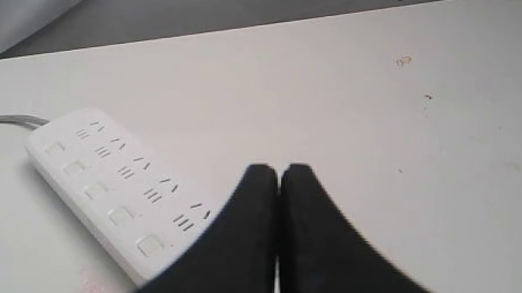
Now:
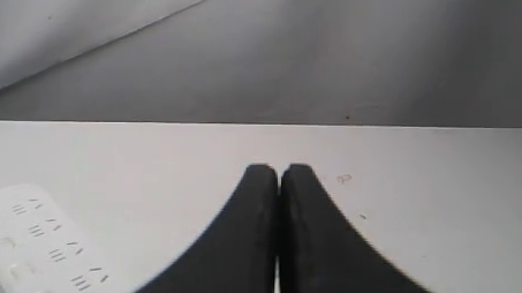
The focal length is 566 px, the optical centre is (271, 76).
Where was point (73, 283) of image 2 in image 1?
[145, 196]
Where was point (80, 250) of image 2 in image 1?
[147, 165]
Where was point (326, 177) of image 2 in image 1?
[383, 60]
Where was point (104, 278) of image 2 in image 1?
[174, 188]
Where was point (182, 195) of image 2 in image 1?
[238, 99]
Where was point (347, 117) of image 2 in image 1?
out of view
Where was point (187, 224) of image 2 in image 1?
[247, 126]
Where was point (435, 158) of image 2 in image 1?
[498, 24]
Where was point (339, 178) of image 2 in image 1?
[398, 61]
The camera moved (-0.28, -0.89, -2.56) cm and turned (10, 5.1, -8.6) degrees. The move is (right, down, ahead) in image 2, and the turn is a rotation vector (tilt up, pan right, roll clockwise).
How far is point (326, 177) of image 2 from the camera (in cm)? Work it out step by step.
Match in image 1: (383, 60)
Lens distortion: small
With the camera's turn undone = (383, 60) rotated by (-10, -5.1, 8.6) degrees = (326, 172)
Parallax in y = 172 - 177 = -5 px, too small to triangulate
Depth ≈ 59.9 cm
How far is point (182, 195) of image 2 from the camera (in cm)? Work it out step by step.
Match in image 1: (238, 99)
Lens distortion: small
With the camera's turn undone = (238, 99) rotated by (-10, -5.1, 8.6) degrees = (175, 191)
Parallax in x = 175 - 182 = -7 px, too small to triangulate
Depth ≈ 56.4 cm
